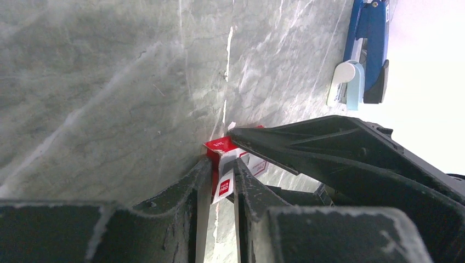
* **the blue stapler at [371, 46] left or right of hand:** right
* **jaw tip to the box at [224, 181] distance:** 14 millimetres
